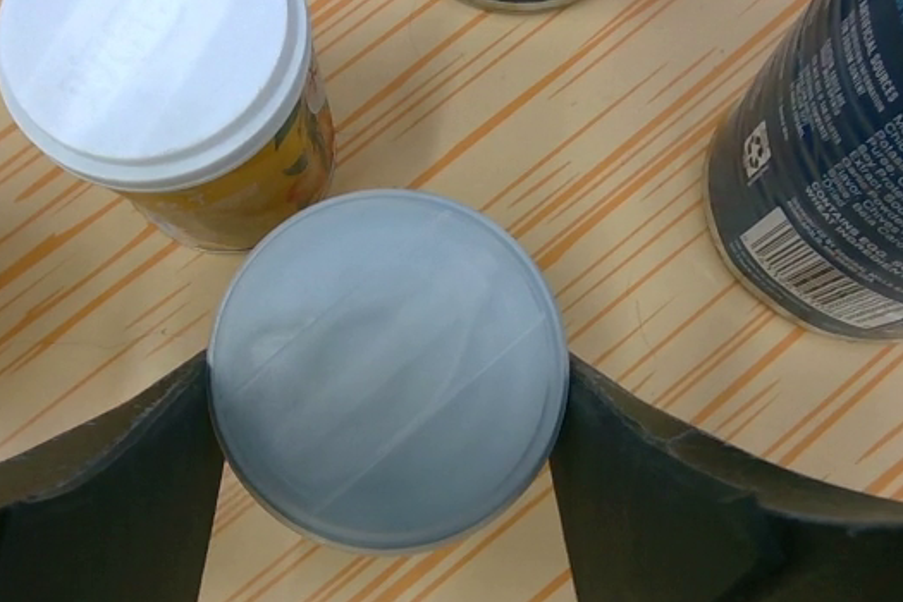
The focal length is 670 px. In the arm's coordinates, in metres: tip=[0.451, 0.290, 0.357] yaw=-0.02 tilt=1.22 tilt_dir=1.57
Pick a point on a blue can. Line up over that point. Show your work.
Blue can: pixel (828, 155)
Spot straight below the gripper: (385, 370)
Error right in the image ≈ 0.086 m
Error up in the image ≈ 0.034 m
Image right, in the arm's axes = (cos(yaw), sin(yaw)) = (cos(-0.02), sin(-0.02)) = (1.000, -0.020)
Image up, in the arm's axes = (-sin(yaw), cos(yaw)) = (0.020, 1.000)
Move = error right × image right + error up × image up = 0.086 × (1.000, -0.020) + 0.034 × (0.020, 1.000) = (0.087, 0.032) m
Goal = tip + move = (0.451, 0.290) + (0.087, 0.032) = (0.538, 0.322) m
Distance to move = √(0.087² + 0.032²) = 0.093 m
Lined up before the move (within 0.02 m)? 0.093 ≥ 0.02, so no
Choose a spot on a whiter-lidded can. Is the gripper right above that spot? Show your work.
Whiter-lidded can: pixel (155, 50)
Spot straight below the gripper: (385, 370)
Error right in the image ≈ -0.044 m
Error up in the image ≈ 0.058 m
Image right, in the arm's axes = (cos(yaw), sin(yaw)) = (cos(-0.02), sin(-0.02)) = (1.000, -0.020)
Image up, in the arm's axes = (-sin(yaw), cos(yaw)) = (0.020, 1.000)
Move = error right × image right + error up × image up = -0.044 × (1.000, -0.020) + 0.058 × (0.020, 1.000) = (-0.043, 0.059) m
Goal = tip + move = (0.451, 0.290) + (-0.043, 0.059) = (0.408, 0.349) m
Distance to move = √((-0.043)² + 0.059²) = 0.073 m
Lined up (within 0.02 m)? 0.073 ≥ 0.02, so no
